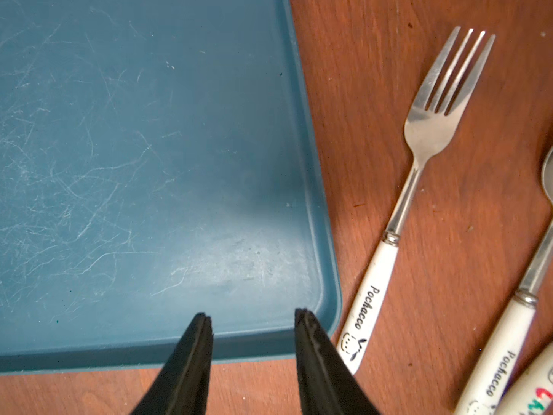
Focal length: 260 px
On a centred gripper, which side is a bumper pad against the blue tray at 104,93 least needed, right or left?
right
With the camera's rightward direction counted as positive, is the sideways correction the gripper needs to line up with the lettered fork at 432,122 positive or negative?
positive
